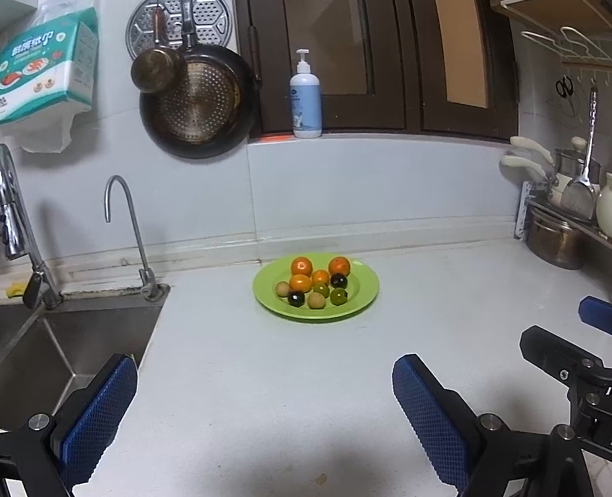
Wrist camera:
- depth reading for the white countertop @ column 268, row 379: 35.8 cm.
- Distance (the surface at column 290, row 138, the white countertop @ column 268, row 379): 46.5 cm.
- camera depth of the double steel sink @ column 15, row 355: 38.9 cm.
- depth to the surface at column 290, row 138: 61.3 cm.
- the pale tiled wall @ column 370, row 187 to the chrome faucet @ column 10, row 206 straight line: 67.8 cm.
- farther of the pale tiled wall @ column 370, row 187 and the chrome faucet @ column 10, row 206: The pale tiled wall.
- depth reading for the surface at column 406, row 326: 44.6 cm.
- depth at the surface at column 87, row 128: 49.1 cm.
